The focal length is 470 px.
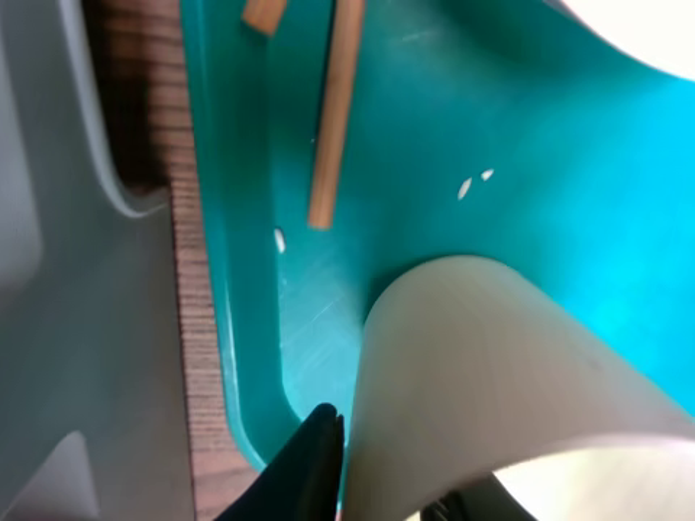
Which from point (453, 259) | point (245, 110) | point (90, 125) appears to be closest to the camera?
point (90, 125)

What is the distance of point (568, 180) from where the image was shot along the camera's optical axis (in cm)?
13.0

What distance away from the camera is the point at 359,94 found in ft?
0.392

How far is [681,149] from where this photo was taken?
0.127m

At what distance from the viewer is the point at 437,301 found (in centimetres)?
11.2

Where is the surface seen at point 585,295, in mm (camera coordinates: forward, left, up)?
(146, -77, -11)

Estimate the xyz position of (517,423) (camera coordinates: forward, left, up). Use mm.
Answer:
(67, -25, -24)

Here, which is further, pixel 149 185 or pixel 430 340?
pixel 149 185

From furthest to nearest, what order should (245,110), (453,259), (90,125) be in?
1. (453,259)
2. (245,110)
3. (90,125)

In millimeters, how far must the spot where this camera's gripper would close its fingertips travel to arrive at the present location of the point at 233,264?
59

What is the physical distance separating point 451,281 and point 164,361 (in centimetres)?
8.6

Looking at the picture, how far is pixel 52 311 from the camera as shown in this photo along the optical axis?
8.7cm

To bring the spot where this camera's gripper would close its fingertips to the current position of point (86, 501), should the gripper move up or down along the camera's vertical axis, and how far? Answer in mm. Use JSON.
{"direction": "down", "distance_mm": 18}

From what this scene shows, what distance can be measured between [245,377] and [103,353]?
4.5cm

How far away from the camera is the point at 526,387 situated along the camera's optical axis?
2.94 inches

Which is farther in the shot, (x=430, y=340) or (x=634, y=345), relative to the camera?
(x=634, y=345)

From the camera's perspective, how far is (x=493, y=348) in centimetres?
8.7

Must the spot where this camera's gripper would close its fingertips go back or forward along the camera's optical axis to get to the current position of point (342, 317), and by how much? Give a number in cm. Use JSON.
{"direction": "forward", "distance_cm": 5.2}

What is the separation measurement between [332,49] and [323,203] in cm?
3.8

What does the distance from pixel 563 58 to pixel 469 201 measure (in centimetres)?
4.4

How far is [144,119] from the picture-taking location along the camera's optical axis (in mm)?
124

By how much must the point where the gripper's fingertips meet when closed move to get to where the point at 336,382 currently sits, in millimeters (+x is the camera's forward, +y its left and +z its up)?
(63, 9, -7)

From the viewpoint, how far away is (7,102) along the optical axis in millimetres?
73

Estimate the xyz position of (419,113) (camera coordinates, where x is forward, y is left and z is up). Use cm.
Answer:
(12.2, -1.9, 3.8)

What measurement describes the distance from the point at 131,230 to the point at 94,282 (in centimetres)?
1.7

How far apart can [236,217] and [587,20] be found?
89 mm

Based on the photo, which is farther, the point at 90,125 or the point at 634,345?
the point at 634,345
